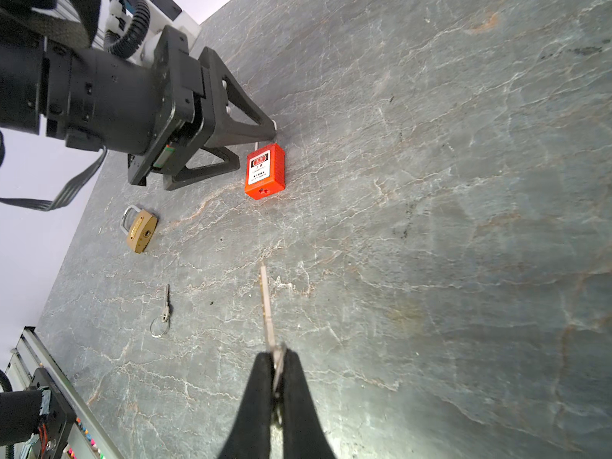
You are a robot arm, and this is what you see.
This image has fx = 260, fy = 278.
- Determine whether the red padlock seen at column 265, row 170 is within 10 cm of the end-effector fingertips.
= nope
